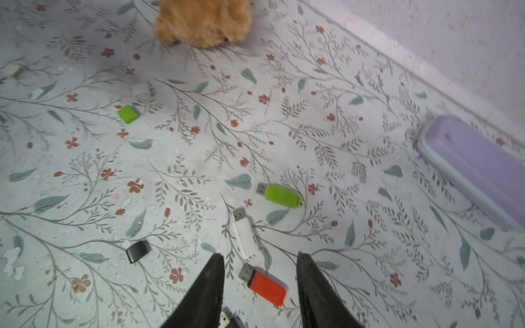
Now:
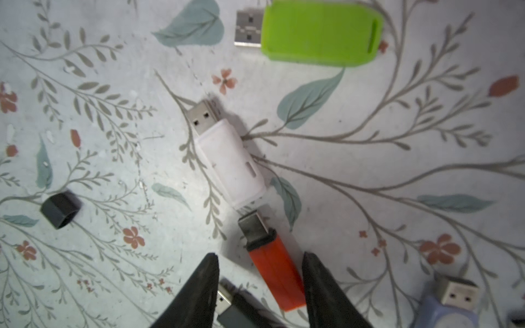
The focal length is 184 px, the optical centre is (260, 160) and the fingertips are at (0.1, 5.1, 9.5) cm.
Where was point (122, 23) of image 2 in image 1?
[212, 173]
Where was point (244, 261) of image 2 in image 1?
[240, 294]
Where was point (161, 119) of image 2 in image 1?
[217, 211]
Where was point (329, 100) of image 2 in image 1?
[284, 217]
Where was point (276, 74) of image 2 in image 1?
[267, 205]
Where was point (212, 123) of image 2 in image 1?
[242, 218]
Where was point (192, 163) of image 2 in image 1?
[225, 234]
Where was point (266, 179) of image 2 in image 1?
[258, 246]
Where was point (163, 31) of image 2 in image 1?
[228, 180]
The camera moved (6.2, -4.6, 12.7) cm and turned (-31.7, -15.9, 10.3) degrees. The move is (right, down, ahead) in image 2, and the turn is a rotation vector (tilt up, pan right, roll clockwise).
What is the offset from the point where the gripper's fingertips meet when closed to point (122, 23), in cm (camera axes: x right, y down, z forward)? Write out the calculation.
In image 1: (212, 173)
Lens distortion: small
Corrected for the turn = (212, 173) rotated by (31.7, 15.9, -10.3) degrees = (256, 70)
Shift in x = 256 - 122 = 134 px
Pixels from centre = 256 - 260 = -4 px
Depth = (focal length · move right - pixels from centre · move ahead) / shift = (184 · 6.2 - (-4) · 12.7) / 134 = (1140.8 - (-50.8)) / 134 = 1191.6 / 134 = 8.9 cm
Right of the camera ≈ -6.7 cm
Down from the camera ≈ -6.2 cm
Offset = (right, down, depth) - fingertips = (-6.7, -6.2, 8.9) - (0.1, 5.1, 9.5) = (-6.8, -11.3, -0.6) cm
Would closing now pinch that exact spot? no
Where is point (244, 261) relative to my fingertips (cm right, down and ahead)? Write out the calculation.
In image 1: (240, 294)
Lens distortion: small
Corrected for the turn = (240, 294) rotated by (31.7, 15.9, -10.3) degrees = (303, 172)
Shift in y = 172 - 261 = -89 px
Pixels from centre = 172 - 160 = 12 px
Depth = (focal length · move down - pixels from centre · move ahead) / shift = (184 · (-4.6) - 12 · 12.7) / (-89) = (-846.4 - 152.4) / (-89) = -998.8 / (-89) = 11.2 cm
Right of the camera ≈ -1.0 cm
Down from the camera ≈ 5.7 cm
Offset = (right, down, depth) - fingertips = (-1.0, 5.7, 11.2) - (0.1, 5.1, 9.5) = (-1.1, 0.6, 1.7) cm
Would closing now pinch that exact spot? maybe
